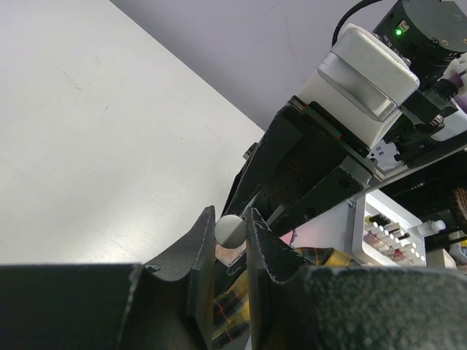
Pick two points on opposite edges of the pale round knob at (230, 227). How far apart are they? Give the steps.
Physical size ~ 1.4 cm
Edge pixels: (230, 215), (230, 248)
Size in the image = 248 - 215 = 33 px
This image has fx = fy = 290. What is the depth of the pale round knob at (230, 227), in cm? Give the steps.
Depth = focal length * physical size / size in the image = 290 * 1.4 / 33 = 12.3 cm
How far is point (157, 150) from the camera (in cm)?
63.8
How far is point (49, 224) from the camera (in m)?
0.470
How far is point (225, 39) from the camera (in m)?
0.768
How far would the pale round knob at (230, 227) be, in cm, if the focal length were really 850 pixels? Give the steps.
Depth = focal length * physical size / size in the image = 850 * 1.4 / 33 = 36.1 cm
